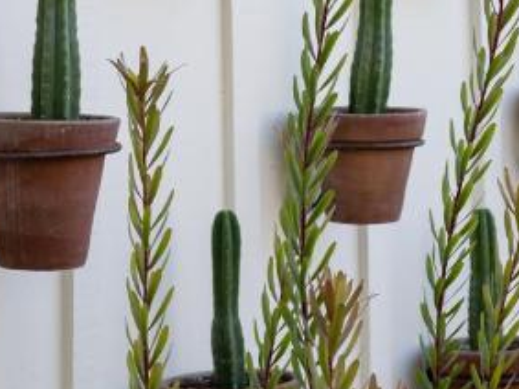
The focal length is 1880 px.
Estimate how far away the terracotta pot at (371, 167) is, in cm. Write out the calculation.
Endpoints: (376, 112), (376, 225)
Physical span ≈ 16.9 cm
Span in the image = 225 − 112 = 113 px
Distance from the camera = focal length × physical span ÷ span in the image = 1880 × 16.9 ÷ 113 = 281.2 cm
